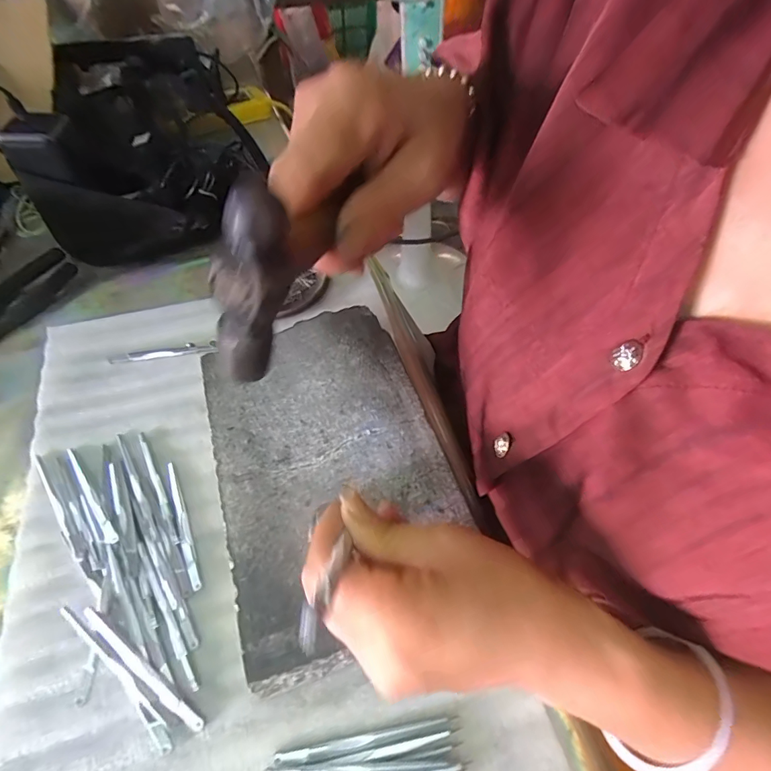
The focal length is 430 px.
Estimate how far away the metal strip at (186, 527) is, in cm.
32.1
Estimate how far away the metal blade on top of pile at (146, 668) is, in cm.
26.6
